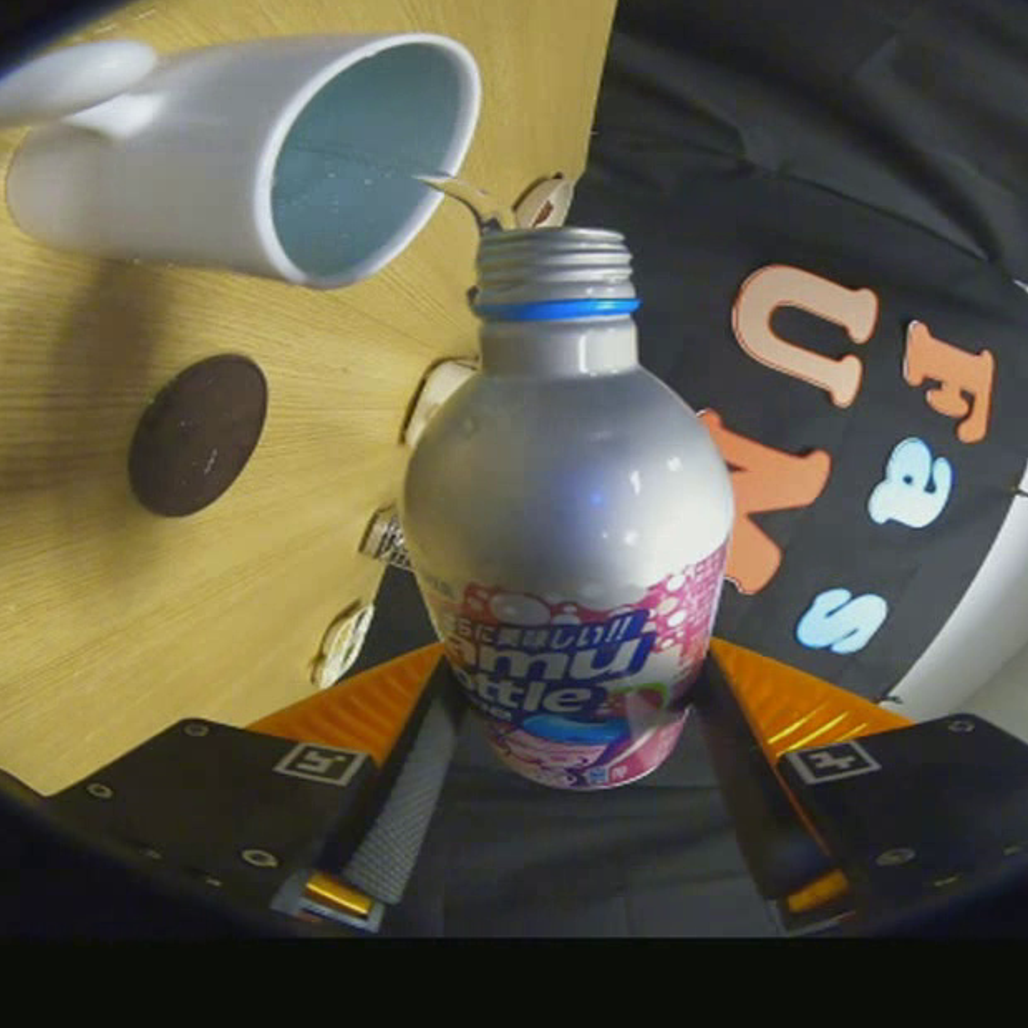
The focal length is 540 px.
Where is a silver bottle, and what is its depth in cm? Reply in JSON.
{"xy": [567, 498], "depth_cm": 8.6}
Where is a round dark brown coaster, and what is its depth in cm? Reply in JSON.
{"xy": [199, 435], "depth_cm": 21.7}
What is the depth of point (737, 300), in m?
0.794
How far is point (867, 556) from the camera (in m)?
0.858
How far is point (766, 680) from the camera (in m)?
0.111
